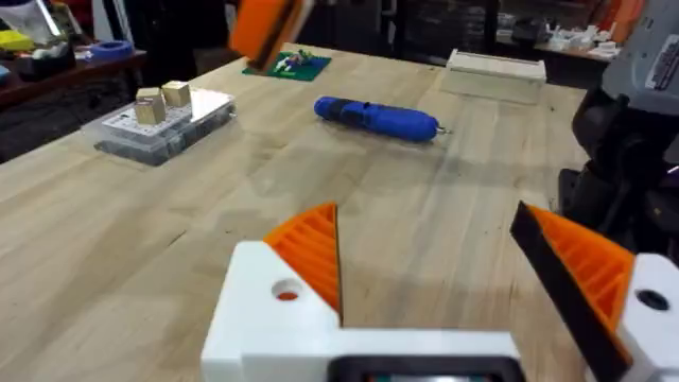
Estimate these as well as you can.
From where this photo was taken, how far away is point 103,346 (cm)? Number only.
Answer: 30.5
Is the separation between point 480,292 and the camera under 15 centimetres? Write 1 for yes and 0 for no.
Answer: 0
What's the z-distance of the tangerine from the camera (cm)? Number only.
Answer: no tangerine visible
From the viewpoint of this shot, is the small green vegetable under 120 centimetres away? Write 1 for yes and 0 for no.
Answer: not in view
